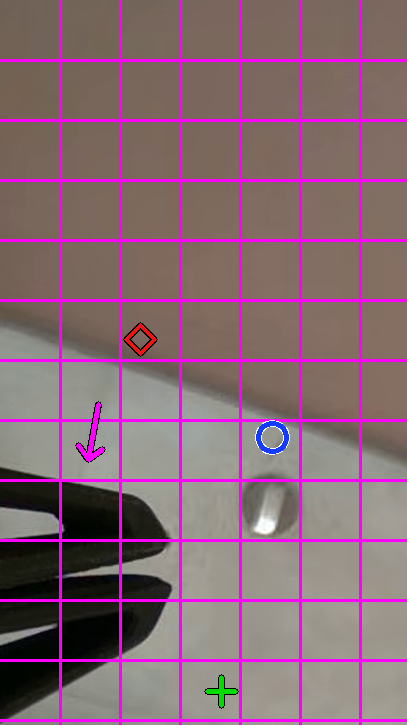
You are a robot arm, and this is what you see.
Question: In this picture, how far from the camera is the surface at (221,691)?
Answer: About 84.8 centimetres

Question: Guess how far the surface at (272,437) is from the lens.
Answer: About 87.2 centimetres

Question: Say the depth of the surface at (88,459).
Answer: About 81.3 centimetres

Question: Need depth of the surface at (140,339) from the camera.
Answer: About 74.2 centimetres

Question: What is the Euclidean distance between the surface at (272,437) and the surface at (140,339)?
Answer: About 19.7 centimetres

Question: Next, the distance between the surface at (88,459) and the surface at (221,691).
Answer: About 26.4 centimetres

